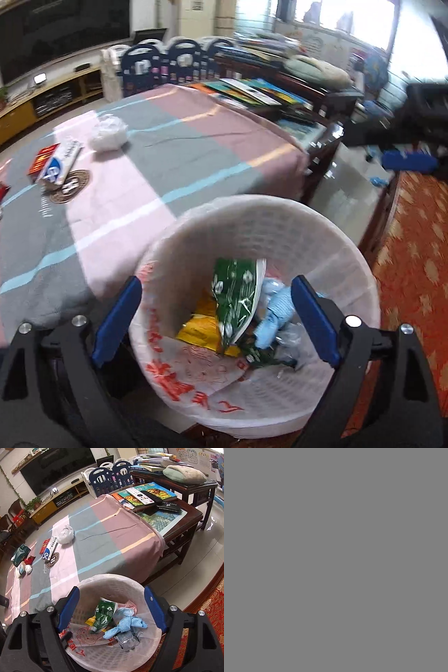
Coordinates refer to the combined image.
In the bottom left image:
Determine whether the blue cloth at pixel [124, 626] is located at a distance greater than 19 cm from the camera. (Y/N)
Y

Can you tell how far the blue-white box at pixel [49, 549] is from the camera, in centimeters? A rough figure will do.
43 cm

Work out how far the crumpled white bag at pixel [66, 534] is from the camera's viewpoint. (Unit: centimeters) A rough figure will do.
40 cm

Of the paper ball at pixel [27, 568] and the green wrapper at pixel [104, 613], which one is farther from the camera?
the paper ball

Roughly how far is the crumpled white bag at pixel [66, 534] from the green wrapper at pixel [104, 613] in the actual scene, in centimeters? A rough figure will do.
33 cm

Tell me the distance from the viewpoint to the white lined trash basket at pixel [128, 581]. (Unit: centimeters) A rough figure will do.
26 cm

